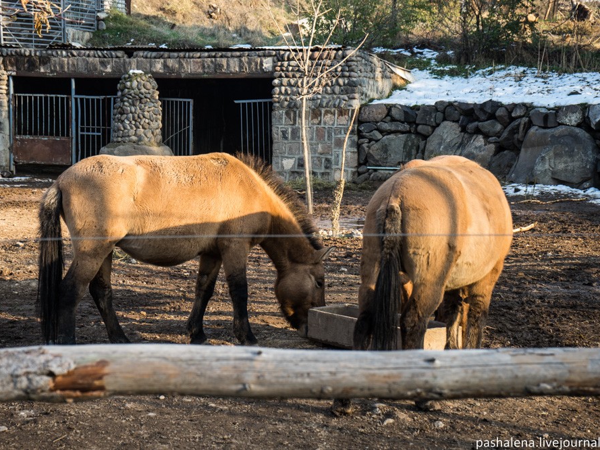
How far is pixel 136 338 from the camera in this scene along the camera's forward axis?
213 inches

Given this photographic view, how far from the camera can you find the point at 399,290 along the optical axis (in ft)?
12.2

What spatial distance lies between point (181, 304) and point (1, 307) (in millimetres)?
1670

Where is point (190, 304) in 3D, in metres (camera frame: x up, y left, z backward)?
(-0.80, 1.10, -6.60)

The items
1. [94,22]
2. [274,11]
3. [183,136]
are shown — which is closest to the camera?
[183,136]

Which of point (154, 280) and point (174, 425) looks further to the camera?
point (154, 280)

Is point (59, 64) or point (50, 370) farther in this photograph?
point (59, 64)

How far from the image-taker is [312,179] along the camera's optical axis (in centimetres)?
1610

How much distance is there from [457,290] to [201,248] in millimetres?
1976

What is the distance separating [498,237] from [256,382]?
107 inches

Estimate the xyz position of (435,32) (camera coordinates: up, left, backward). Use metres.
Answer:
(6.88, -4.84, -23.42)

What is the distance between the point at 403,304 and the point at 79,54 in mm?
15034

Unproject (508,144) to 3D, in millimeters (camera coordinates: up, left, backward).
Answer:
(1896, -4882, -15400)

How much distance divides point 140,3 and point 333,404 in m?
29.7

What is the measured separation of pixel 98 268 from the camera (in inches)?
189

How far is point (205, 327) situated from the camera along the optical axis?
5798 mm

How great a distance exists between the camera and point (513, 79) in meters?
17.4

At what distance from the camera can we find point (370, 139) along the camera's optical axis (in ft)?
53.6

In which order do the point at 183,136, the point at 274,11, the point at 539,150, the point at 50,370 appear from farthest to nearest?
1. the point at 274,11
2. the point at 183,136
3. the point at 539,150
4. the point at 50,370

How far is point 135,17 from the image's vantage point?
28.0 metres

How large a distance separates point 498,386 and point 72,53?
16715mm

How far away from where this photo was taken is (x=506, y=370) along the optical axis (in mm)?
2416

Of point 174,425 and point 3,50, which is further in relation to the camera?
point 3,50
